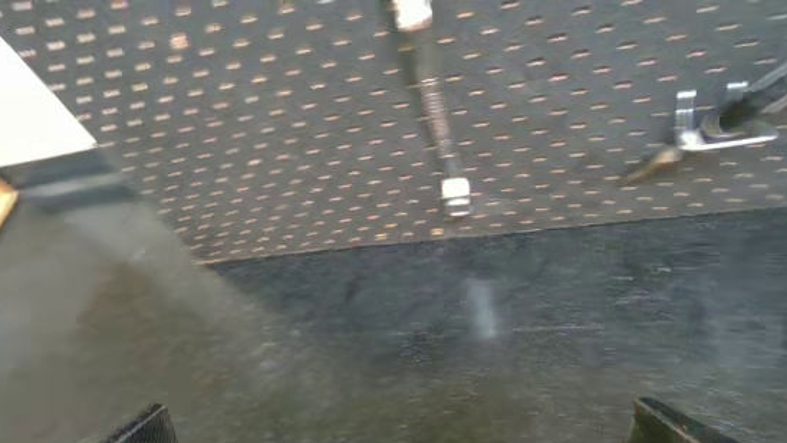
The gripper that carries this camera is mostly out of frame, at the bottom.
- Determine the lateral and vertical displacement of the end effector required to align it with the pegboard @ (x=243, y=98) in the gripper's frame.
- Left: 12.1 centimeters; up: 2.9 centimeters
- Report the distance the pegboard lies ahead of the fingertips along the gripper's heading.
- 27.1 centimeters
